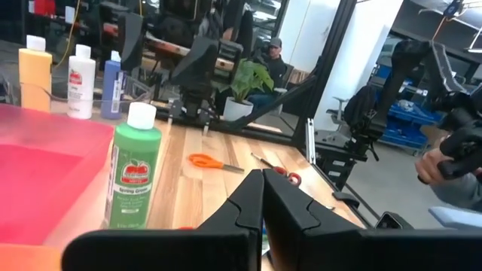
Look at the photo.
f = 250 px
- gripper advance to level with the bottle seen at [135, 177] (inches): 5.5
- the bottle seen at [135, 177] sideways distance from gripper (inches; positive means left): 5.1
